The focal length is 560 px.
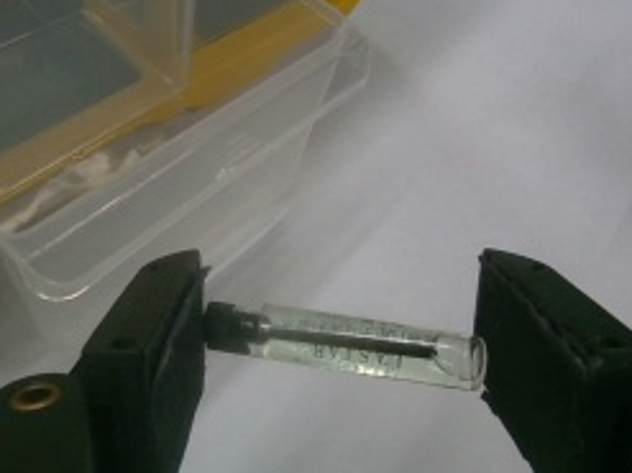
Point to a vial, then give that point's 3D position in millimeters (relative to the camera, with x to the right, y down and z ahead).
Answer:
(359, 343), at (7, 17, 87)

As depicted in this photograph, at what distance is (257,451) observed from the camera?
0.197 metres

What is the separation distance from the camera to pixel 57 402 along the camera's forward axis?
0.063 m

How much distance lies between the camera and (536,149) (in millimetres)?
318

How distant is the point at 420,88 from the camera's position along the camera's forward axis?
0.321m

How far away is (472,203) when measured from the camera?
0.286 metres

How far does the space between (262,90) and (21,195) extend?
0.132 metres

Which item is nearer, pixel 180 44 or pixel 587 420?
pixel 587 420

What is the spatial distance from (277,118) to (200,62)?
105 millimetres

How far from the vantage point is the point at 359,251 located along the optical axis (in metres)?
0.253

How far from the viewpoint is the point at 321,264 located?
9.63 inches

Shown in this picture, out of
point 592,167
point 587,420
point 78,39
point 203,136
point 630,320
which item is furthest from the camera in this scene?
point 592,167

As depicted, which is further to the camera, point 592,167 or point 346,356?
point 592,167

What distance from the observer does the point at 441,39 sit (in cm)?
35.0

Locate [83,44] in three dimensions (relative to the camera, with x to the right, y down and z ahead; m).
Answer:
(-0.076, -0.062, 0.179)

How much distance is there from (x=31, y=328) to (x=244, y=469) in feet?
0.308

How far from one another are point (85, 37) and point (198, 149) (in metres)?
0.080

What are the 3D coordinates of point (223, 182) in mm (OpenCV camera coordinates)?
(-23, -13, 139)
